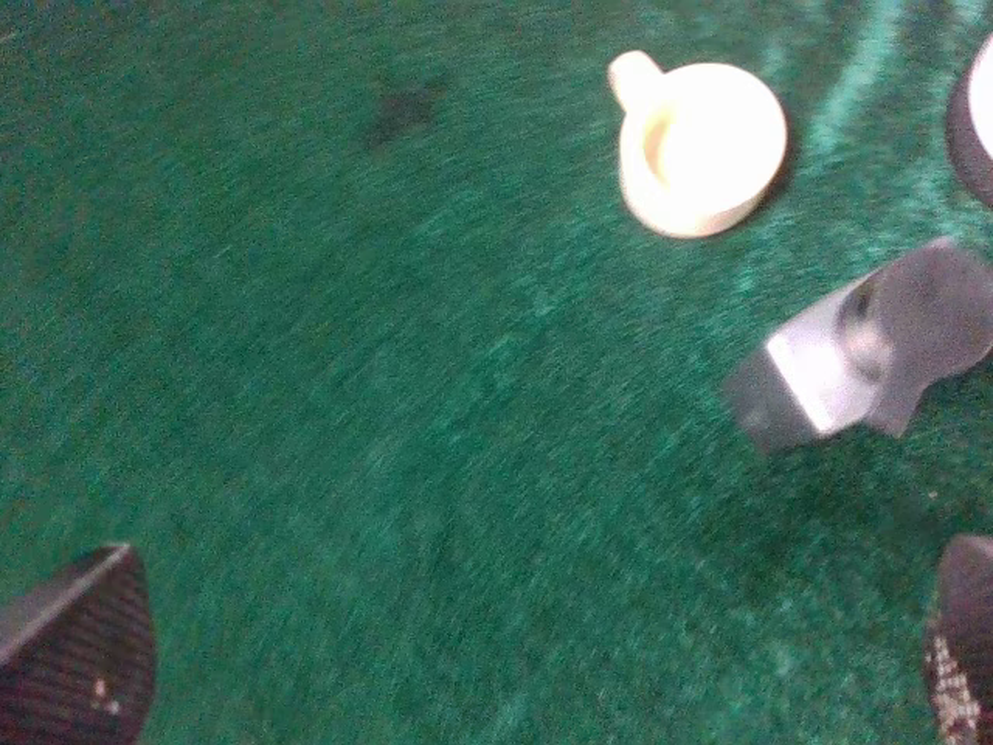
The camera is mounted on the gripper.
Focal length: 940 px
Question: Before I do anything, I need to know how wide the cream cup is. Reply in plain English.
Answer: Best guess: 6.3 centimeters.

